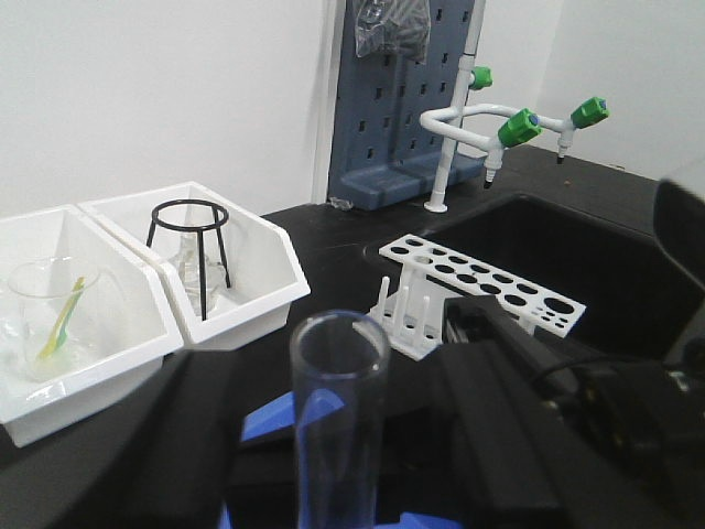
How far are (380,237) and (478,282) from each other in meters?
0.315

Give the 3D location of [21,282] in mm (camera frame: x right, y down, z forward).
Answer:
(-340, 36, 579)

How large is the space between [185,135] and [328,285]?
292mm

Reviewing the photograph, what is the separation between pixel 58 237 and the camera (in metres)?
0.615

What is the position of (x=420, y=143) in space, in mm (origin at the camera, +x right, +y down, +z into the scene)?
(165, -222, 1156)

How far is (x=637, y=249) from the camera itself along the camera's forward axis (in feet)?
3.453

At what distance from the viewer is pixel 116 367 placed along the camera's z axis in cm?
46.6

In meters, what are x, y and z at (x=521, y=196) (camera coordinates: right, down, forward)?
(0.388, -0.111, 1.182)

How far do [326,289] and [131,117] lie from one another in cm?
33.7

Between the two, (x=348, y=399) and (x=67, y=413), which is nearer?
(x=348, y=399)

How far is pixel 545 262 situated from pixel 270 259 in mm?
747

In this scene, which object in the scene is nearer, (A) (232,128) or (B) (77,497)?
(B) (77,497)

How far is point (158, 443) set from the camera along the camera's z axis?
84mm

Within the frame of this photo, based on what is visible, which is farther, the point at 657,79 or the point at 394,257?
the point at 657,79

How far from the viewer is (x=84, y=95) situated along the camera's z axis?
2.110 feet

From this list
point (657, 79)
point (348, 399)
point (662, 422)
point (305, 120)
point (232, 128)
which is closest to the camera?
point (348, 399)

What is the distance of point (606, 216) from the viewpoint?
3.713 feet

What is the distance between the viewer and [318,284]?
747 mm

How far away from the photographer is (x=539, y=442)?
0.271 ft

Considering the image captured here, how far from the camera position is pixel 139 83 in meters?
0.687

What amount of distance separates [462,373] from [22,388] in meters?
0.531

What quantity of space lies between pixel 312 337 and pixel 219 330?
1.478 ft

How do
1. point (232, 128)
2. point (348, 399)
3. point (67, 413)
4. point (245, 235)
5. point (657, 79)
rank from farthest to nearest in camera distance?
1. point (657, 79)
2. point (232, 128)
3. point (245, 235)
4. point (67, 413)
5. point (348, 399)
